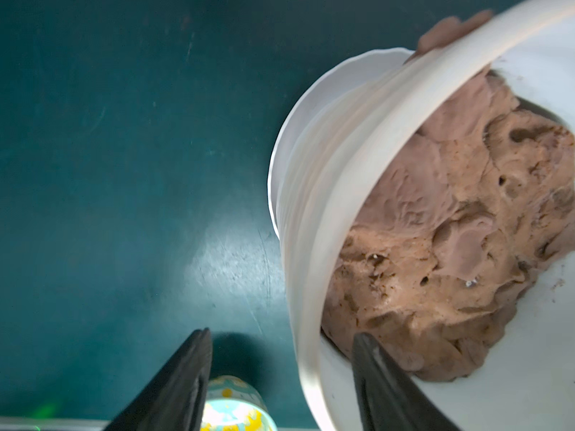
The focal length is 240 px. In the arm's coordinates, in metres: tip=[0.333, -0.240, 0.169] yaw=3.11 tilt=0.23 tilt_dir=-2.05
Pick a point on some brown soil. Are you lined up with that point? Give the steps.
Brown soil: at (464, 225)
Where the gripper would land: (267, 221)
Offset right in the image ≈ 0.103 m
Offset up in the image ≈ 0.032 m
Image right, in the arm's axes = (cos(yaw), sin(yaw)) = (cos(3.11), sin(3.11)) = (-1.000, 0.032)
Image up, in the arm's axes = (-sin(yaw), cos(yaw)) = (-0.032, -1.000)
Move = offset right × image right + offset up × image up = 0.103 × (-1.000, 0.032) + 0.032 × (-0.032, -1.000) = (-0.104, -0.029) m
Target = tip + move = (0.333, -0.240) + (-0.104, -0.029) = (0.229, -0.269) m
Length of the move = √((-0.104)² + (-0.029)²) = 0.108 m
Lined up (within 0.02 m)? 0.108 ≥ 0.02, so no
